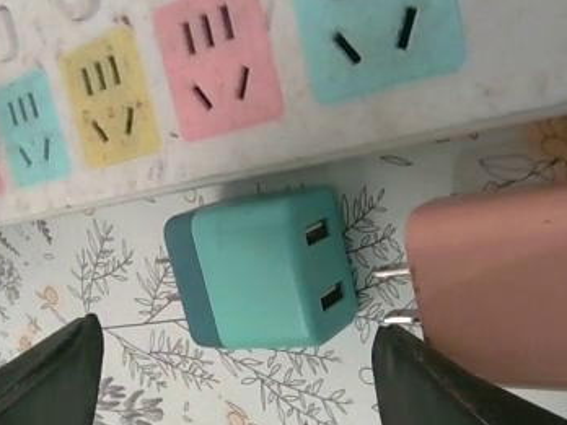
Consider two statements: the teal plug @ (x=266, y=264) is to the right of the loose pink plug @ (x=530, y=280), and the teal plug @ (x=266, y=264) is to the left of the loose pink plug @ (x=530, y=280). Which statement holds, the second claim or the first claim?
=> The second claim
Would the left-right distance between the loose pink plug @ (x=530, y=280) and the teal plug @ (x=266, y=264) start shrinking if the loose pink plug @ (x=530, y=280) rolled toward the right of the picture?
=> No
